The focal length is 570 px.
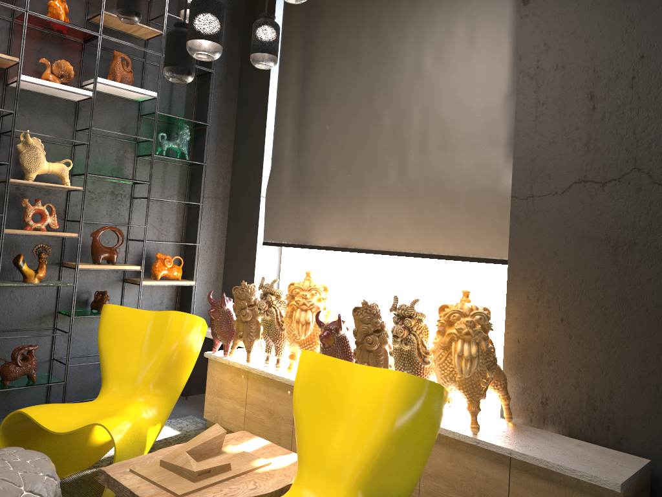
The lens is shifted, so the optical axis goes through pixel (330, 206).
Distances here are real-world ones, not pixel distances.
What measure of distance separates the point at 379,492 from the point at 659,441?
1.27 m

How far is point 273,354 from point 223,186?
165 centimetres

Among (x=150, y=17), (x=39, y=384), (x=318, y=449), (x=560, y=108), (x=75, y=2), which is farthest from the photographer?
(x=150, y=17)

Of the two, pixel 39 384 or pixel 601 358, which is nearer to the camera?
pixel 601 358

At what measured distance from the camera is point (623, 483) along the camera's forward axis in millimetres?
2161

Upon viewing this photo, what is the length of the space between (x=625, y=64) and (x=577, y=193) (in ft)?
2.10

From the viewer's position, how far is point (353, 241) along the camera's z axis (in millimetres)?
4037

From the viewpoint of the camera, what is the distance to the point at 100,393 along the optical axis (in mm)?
3288

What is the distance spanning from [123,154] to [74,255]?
0.86m

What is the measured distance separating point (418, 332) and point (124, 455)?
1535 mm

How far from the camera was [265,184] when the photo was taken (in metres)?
4.81

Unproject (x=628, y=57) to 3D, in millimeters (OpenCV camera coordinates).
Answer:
(1393, -700, 2675)

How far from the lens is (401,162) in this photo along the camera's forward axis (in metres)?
3.81

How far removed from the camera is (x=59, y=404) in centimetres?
301

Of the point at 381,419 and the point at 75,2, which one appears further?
the point at 75,2

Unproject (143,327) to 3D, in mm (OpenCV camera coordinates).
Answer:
(-1124, 724, 3433)

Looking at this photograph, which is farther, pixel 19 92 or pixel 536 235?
pixel 19 92

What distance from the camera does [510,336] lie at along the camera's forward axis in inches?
116

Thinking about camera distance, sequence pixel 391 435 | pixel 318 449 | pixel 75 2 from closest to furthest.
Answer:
pixel 391 435, pixel 318 449, pixel 75 2

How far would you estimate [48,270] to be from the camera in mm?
4146

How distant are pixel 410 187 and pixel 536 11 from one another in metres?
1.28

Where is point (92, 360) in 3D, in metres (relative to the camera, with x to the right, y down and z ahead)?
(-1.83, 1.18, 4.38)

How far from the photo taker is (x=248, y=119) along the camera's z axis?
16.4 feet
